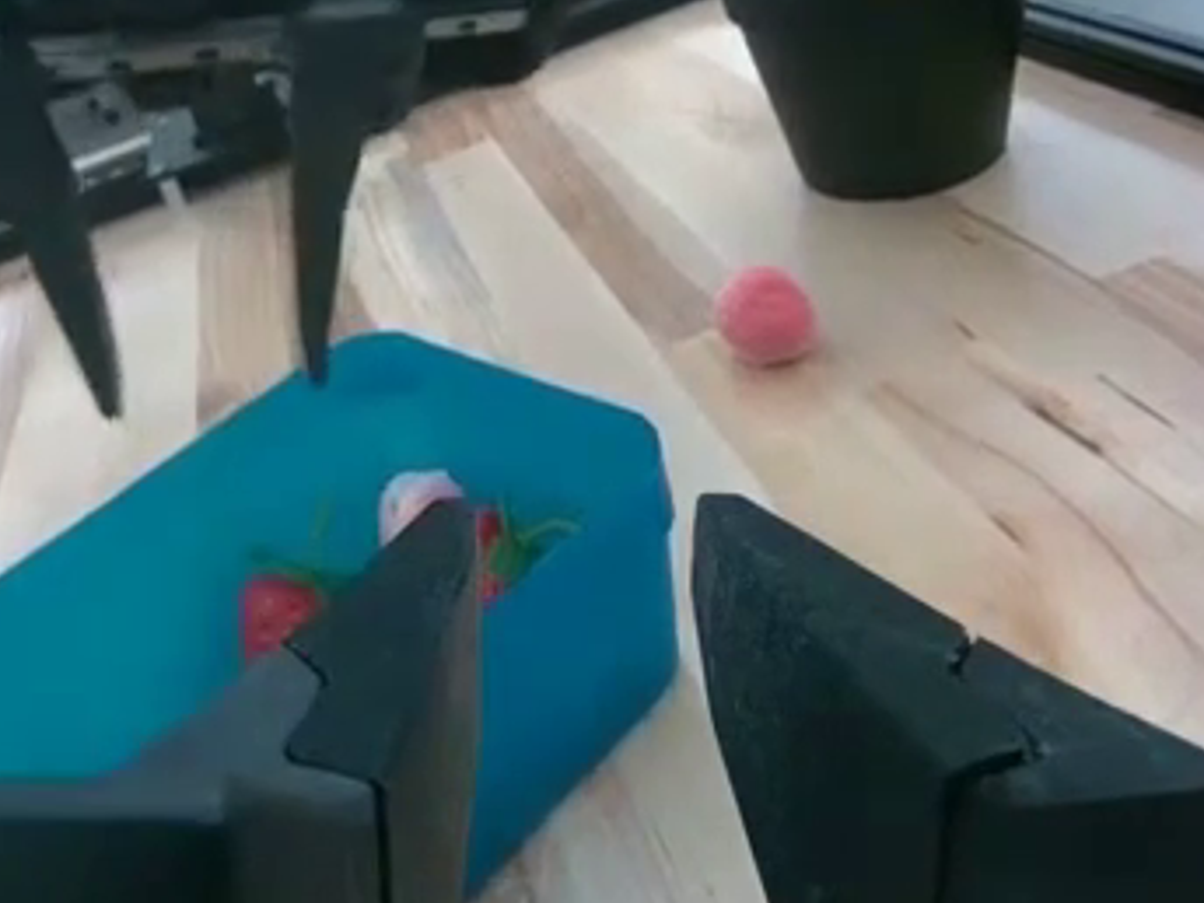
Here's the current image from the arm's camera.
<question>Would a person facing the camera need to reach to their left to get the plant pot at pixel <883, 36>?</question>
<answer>yes</answer>
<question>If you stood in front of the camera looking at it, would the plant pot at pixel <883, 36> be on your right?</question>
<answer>no</answer>
